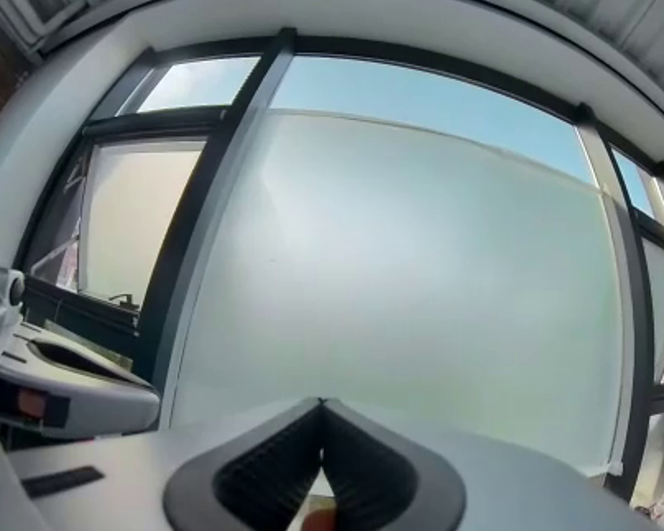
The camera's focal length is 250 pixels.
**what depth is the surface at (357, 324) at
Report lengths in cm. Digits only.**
66.2

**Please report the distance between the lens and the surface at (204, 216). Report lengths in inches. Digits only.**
26.5

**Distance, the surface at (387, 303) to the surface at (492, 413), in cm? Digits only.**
45.2

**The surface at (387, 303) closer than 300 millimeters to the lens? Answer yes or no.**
No

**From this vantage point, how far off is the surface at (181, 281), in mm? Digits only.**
611

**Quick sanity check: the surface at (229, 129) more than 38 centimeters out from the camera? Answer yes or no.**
Yes

